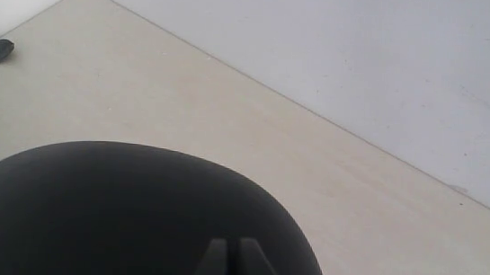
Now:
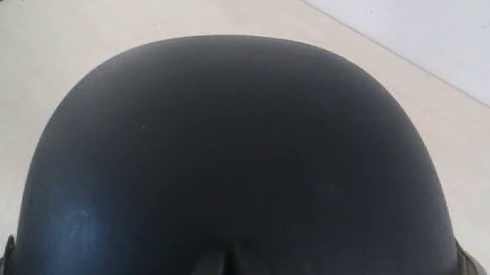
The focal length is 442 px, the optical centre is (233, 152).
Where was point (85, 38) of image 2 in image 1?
[36, 123]
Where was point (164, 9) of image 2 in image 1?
[119, 92]
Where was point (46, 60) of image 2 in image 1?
out of view
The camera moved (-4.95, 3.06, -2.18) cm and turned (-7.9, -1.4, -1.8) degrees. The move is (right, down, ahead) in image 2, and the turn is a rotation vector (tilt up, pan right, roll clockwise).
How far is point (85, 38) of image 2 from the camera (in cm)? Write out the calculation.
Match in image 1: (36, 123)
Lens distortion: small
Corrected for the turn = (36, 123) rotated by (7.9, 1.4, 1.8) degrees = (47, 55)
Shift in x = 47 - 85 = -38 px
Pixels from centre = 47 - 233 = -186 px
Depth = (focal length * move right - pixels from centre * move ahead) / shift = (442 * (-4.95) - (-186) * (-2.18)) / (-38) = (-2187.9 - 405.48) / (-38) = -2593.38 / (-38) = 68.2 cm
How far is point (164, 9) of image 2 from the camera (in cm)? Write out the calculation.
Match in image 1: (119, 92)
Lens distortion: small
Corrected for the turn = (119, 92) rotated by (7.9, 1.4, 1.8) degrees = (130, 25)
Shift in x = 130 - 164 = -34 px
Pixels from centre = 130 - 233 = -103 px
Depth = (focal length * move right - pixels from centre * move ahead) / shift = (442 * (-4.95) - (-103) * (-2.18)) / (-34) = (-2187.9 - 224.54) / (-34) = -2412.44 / (-34) = 71.0 cm
